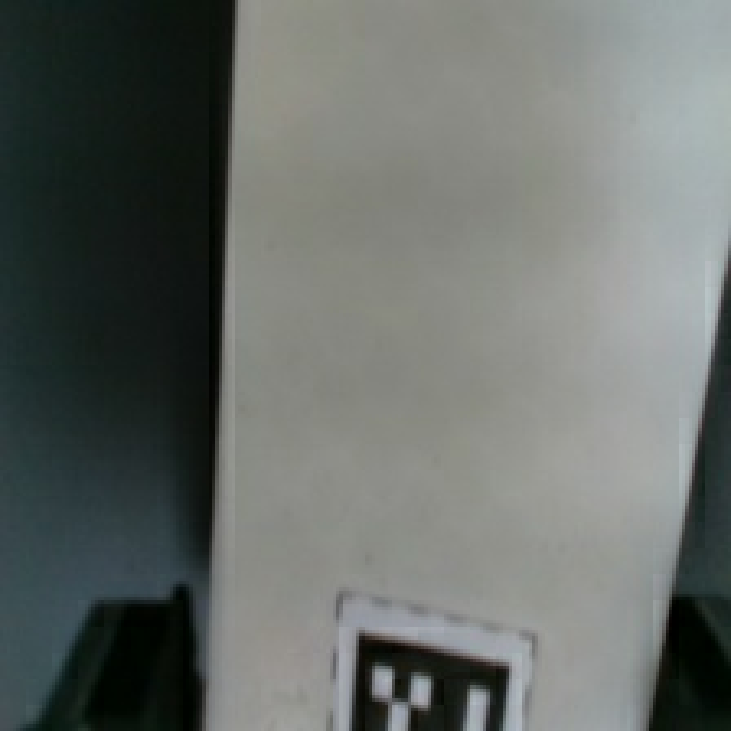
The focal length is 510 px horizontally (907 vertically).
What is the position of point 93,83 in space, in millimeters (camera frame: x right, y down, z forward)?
(-46, -26, 85)

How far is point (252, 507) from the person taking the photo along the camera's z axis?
0.065 meters

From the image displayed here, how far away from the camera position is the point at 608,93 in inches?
2.33

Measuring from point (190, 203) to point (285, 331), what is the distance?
35 millimetres

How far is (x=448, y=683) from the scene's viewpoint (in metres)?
0.067

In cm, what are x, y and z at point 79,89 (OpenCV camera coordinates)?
(-4.8, -2.5, 8.6)

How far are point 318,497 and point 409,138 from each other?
0.027 metres

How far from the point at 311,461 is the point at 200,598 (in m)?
0.045

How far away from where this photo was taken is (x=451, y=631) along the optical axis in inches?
2.63

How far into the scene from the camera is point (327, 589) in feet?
0.216

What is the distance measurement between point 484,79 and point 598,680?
0.046 metres

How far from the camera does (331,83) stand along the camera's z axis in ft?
0.195

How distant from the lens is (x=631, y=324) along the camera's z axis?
0.062 m

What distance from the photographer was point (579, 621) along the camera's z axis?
6.7cm

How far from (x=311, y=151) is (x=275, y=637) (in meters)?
0.035

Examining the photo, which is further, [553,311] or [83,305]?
[83,305]

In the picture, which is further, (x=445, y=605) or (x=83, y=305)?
(x=83, y=305)

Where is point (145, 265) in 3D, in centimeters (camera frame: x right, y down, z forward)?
(-3.9, -0.9, 8.9)

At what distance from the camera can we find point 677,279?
0.062 meters

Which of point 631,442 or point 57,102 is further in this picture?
point 57,102
